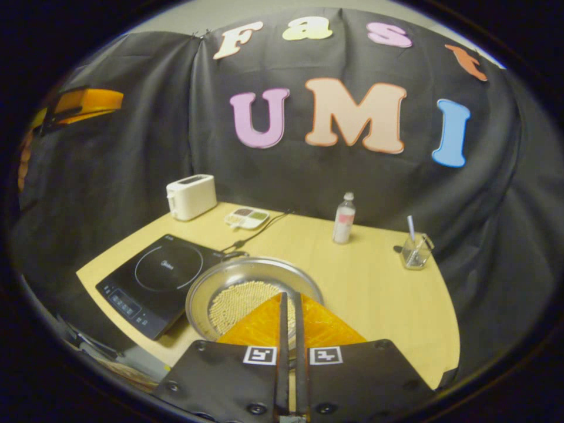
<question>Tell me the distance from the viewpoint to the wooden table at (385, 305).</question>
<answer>37.0 cm.</answer>
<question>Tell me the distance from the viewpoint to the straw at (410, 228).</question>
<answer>53.6 cm.</answer>
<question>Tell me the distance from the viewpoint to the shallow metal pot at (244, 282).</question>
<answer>44.2 cm.</answer>
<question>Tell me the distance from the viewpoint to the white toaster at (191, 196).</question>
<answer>75.1 cm.</answer>
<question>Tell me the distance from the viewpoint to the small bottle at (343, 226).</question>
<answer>64.3 cm.</answer>
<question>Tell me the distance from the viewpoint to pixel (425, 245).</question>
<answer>47.3 cm.</answer>
